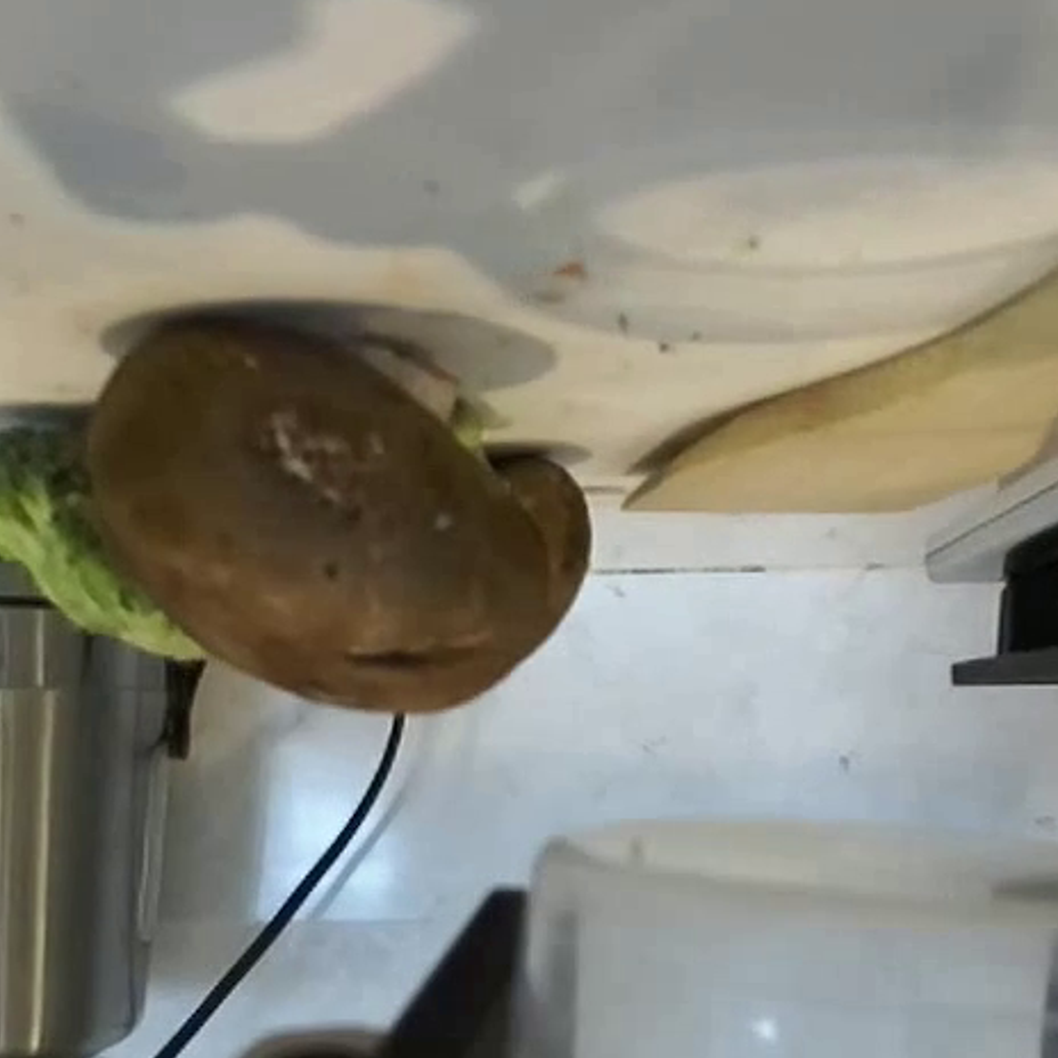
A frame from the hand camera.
Question: What does the brown roundish vegetable seen at (356,562) measure across?
Answer: around 4.0 cm

Question: How long does the brown roundish vegetable seen at (356,562) measure from end to end?
Answer: around 6.1 cm

